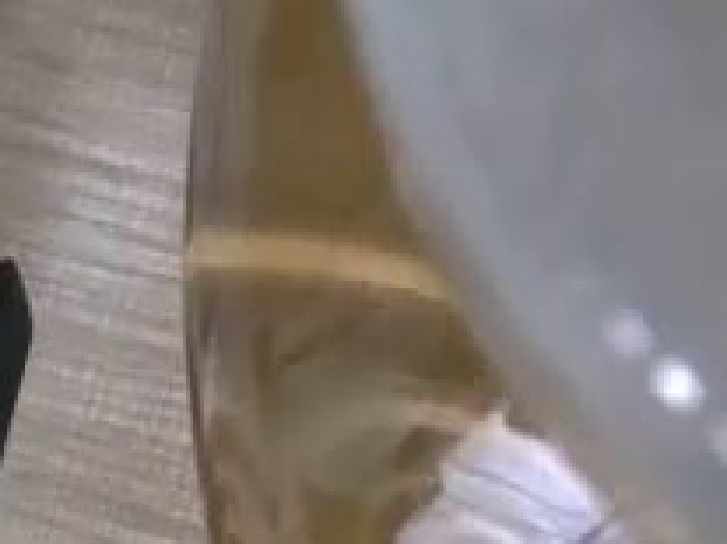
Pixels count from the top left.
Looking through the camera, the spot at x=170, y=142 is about 19.4 centimeters away.
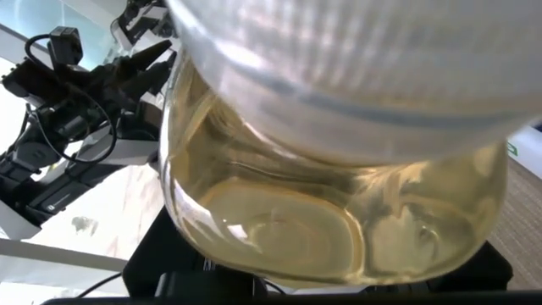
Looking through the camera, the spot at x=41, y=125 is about 40.1 centimeters away.
